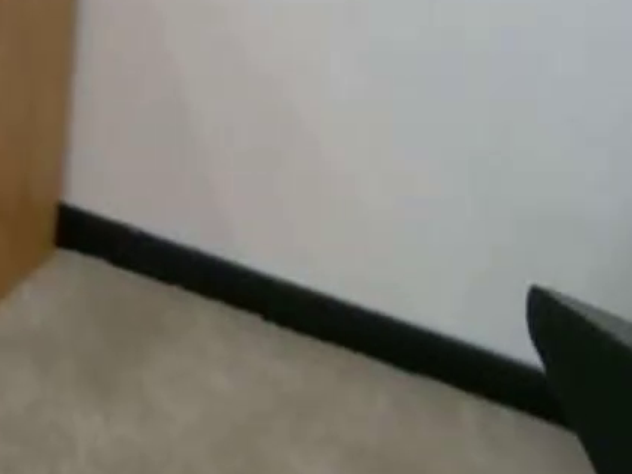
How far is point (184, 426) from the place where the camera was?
2.532 ft

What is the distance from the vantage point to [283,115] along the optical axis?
947 millimetres

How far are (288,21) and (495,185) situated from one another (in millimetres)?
286

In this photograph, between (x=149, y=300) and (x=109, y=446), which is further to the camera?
(x=149, y=300)

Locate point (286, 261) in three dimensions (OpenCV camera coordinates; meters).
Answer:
(-0.043, 0.024, 0.989)

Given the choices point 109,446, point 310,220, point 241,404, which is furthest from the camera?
point 310,220

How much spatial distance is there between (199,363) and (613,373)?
788mm

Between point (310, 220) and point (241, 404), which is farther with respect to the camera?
point (310, 220)

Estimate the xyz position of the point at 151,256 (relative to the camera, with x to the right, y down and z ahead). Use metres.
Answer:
(-0.230, 0.020, 1.012)

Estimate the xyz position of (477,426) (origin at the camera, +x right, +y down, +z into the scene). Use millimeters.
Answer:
(185, 169, 929)

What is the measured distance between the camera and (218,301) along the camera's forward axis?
3.317 feet

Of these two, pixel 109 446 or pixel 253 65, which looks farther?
pixel 253 65

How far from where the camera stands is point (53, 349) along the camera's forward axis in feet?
2.68

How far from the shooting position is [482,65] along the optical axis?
89.8 centimetres

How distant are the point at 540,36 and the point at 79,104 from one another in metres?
0.58

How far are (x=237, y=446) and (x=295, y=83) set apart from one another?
353 millimetres

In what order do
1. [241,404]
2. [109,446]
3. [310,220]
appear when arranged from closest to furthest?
1. [109,446]
2. [241,404]
3. [310,220]

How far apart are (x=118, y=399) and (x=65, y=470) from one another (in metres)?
0.12

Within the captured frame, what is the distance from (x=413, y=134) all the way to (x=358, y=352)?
224mm

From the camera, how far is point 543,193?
91.9 centimetres

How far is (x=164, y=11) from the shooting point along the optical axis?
94.1 centimetres

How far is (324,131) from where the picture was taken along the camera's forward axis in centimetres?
94.4

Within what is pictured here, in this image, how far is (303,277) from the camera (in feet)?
3.25
